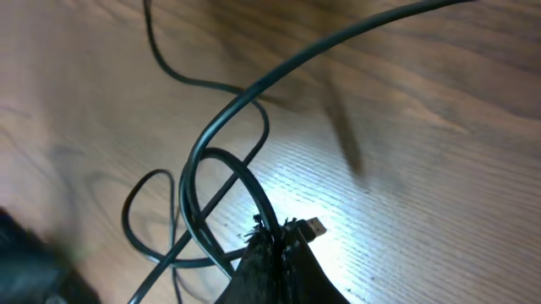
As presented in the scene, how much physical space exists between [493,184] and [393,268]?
9.2cm

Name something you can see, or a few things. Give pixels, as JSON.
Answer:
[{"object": "small plug", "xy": [314, 227]}, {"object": "cables", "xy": [228, 110]}]

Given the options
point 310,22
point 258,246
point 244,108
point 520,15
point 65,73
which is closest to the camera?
point 258,246

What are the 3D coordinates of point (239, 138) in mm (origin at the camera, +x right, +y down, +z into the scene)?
(-27, -11, 261)

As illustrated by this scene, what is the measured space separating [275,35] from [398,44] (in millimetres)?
98

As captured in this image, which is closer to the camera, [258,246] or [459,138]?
[258,246]

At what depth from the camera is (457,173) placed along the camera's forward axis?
0.612ft

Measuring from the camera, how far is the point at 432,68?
18.7 centimetres

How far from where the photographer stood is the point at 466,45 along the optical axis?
0.177m

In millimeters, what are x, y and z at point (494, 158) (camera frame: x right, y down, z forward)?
(148, 5, 177)

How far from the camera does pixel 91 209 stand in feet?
1.247

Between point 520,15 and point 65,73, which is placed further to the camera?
point 65,73

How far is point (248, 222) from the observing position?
266 mm

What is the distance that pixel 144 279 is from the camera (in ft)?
1.135

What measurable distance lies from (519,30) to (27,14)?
57.1 centimetres

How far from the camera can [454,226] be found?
0.191 meters

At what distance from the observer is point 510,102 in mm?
171

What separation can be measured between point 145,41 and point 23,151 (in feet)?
1.084
